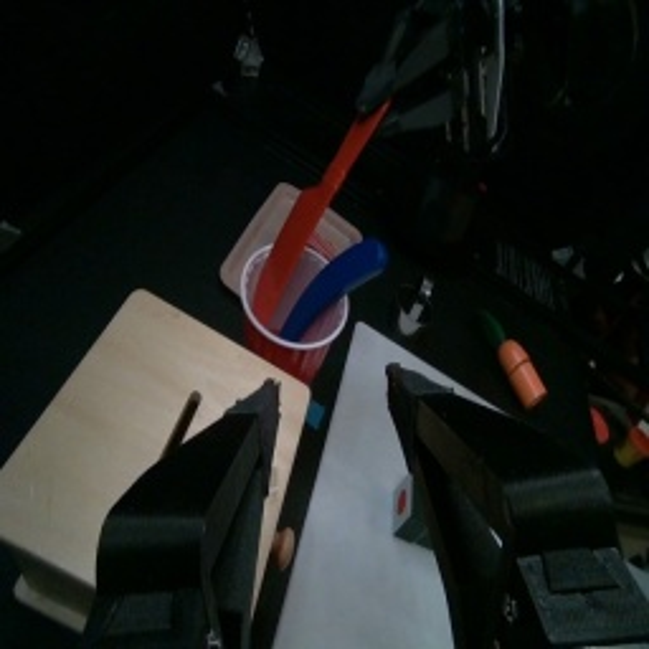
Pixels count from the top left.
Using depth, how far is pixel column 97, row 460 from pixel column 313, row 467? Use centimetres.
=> 22.2 cm
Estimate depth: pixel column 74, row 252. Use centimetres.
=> 44.4 cm
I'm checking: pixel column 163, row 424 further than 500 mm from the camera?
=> nope
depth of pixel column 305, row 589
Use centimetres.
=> 35.3 cm
